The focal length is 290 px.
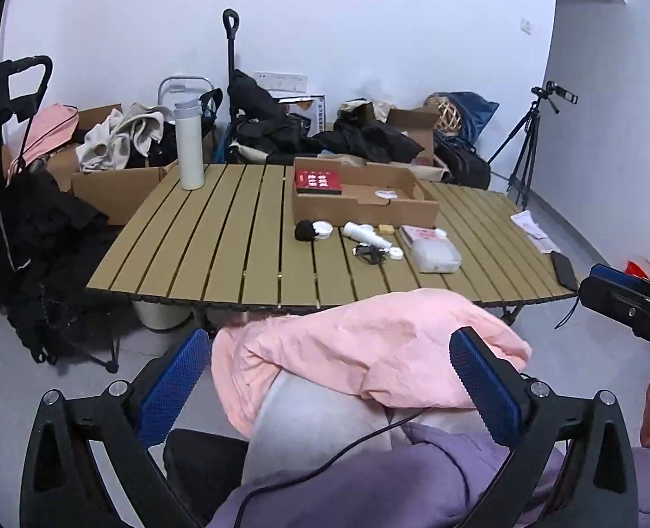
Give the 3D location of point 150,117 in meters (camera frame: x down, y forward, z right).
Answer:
(-0.432, 0.659, -0.532)

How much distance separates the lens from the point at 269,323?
0.388 meters

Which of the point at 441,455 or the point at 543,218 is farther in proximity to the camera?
the point at 543,218

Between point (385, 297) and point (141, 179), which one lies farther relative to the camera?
point (141, 179)

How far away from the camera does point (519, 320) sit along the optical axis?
1097 mm

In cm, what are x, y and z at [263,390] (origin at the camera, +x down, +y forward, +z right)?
(16.3, 33.5, -7.9)

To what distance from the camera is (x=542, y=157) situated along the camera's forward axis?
2.087 metres

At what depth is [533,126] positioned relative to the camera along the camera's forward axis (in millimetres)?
993

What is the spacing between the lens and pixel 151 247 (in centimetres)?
45.8

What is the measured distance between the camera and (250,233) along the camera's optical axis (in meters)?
0.530

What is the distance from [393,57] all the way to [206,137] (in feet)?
2.931

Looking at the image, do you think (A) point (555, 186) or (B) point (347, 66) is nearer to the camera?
(B) point (347, 66)

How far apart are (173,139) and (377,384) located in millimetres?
901

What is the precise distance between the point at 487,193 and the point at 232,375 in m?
0.964

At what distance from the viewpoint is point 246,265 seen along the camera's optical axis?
463 millimetres

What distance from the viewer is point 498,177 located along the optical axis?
1300 millimetres

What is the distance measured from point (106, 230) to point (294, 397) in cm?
79.2

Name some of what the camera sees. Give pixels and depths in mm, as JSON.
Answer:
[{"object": "round white tin", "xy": [324, 229], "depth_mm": 539}, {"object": "slatted table", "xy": [218, 248], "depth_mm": 481}]
